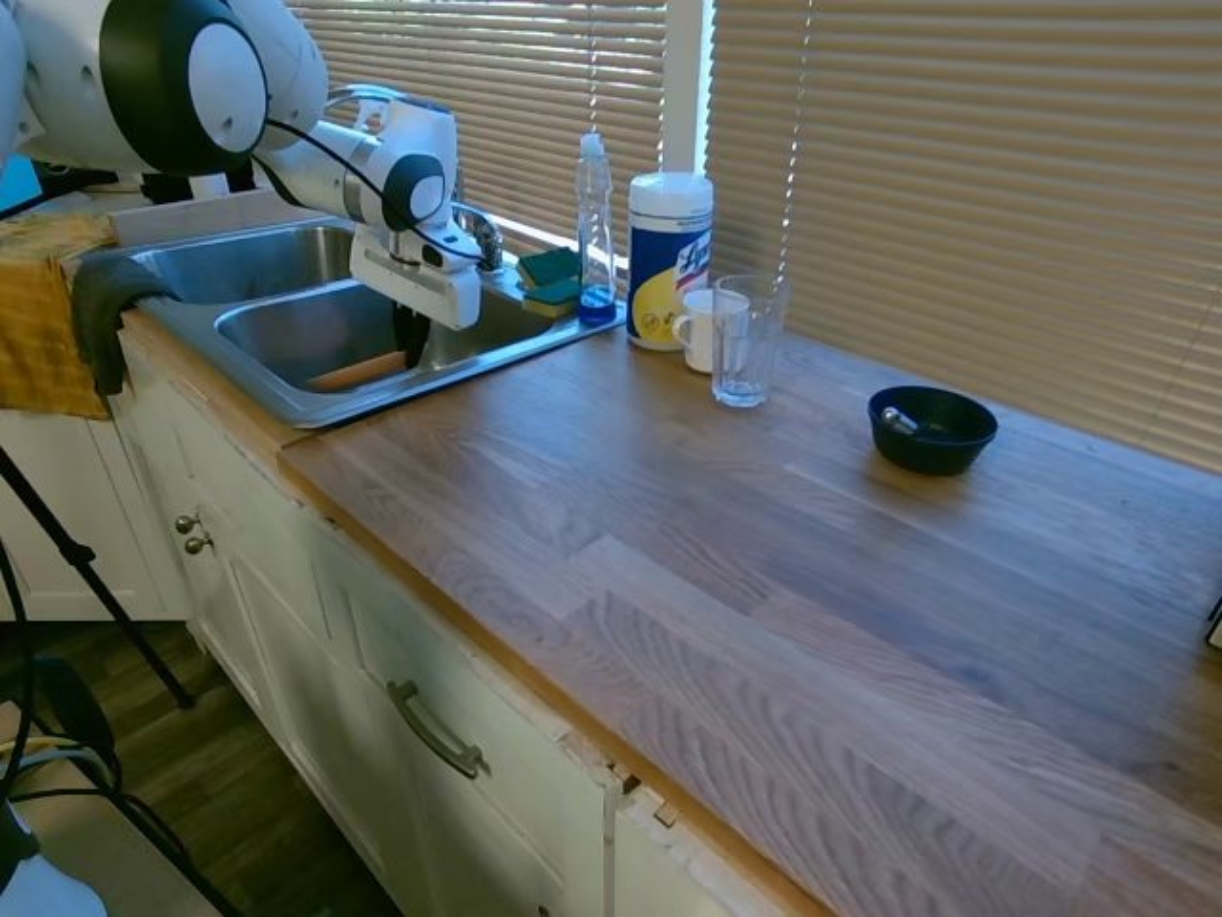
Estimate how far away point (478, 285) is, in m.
0.951
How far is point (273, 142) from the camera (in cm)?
61.3
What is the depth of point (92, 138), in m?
0.424
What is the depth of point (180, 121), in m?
0.408
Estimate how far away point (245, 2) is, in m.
0.499
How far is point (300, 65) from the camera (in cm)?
56.2
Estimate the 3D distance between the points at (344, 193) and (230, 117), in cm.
39.0
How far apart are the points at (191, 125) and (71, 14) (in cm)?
7.4
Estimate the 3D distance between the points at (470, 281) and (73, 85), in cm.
54.9
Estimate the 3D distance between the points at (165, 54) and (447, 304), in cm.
55.4
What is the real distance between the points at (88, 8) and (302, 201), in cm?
44.2
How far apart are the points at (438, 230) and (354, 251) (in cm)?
15.4
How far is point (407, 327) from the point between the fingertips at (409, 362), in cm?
6.0
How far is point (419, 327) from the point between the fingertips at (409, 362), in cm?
6.9
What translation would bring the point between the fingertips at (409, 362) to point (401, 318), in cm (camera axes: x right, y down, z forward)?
0.1, -5.3, -4.4
